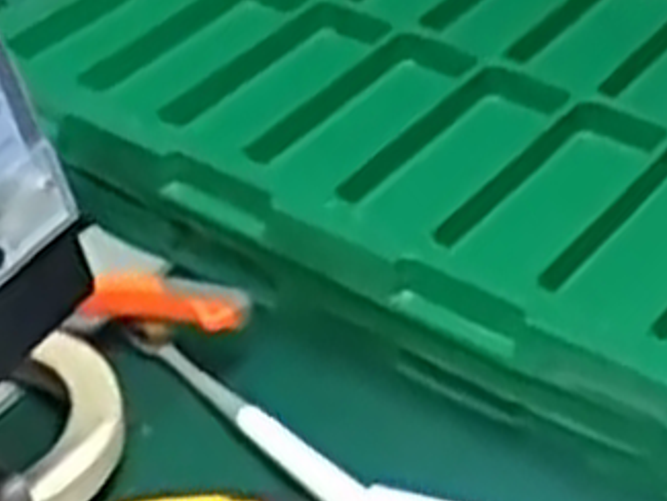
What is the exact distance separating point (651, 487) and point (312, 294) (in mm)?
138

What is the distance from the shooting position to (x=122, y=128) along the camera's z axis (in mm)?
607

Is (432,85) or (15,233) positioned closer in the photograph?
(15,233)

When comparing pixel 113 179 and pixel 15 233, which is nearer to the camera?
pixel 15 233

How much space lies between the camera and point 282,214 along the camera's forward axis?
56.9 centimetres

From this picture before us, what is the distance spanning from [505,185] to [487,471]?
141mm

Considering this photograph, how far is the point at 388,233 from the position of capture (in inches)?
21.60

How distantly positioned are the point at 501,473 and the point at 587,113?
156 millimetres

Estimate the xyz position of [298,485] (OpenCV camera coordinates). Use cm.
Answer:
(-1.1, 7.6, 51.6)

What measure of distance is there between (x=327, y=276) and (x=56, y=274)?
13.1cm

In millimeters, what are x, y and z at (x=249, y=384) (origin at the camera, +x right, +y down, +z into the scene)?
(-32, 51, 602)

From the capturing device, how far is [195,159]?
1.902 feet

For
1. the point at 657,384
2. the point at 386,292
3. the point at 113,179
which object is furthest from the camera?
the point at 113,179

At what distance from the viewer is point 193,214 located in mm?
591

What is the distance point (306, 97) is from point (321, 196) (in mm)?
129

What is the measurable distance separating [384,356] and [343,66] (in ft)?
0.54

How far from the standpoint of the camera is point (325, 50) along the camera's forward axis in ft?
2.27

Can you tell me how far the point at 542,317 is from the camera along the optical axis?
0.52 meters

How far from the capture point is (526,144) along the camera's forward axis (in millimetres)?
648

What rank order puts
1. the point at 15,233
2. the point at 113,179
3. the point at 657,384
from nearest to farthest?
the point at 15,233 → the point at 657,384 → the point at 113,179

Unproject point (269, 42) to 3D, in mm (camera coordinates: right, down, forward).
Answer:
(-28, -92, 701)

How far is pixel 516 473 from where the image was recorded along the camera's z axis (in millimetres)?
555
